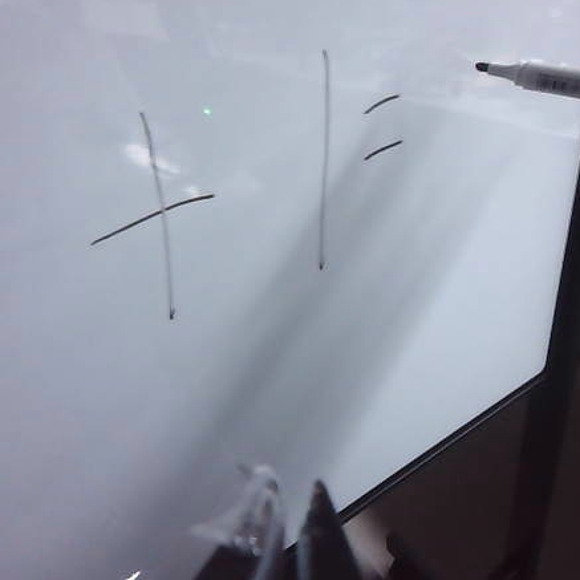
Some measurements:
Tell me whether the jaws would still fall short of the whiteboard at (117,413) once pushed 32 centimeters along their axis. (yes/no) Answer: no
Is the gripper currently to the right of the whiteboard, so that it must move left? (yes/no) Answer: yes
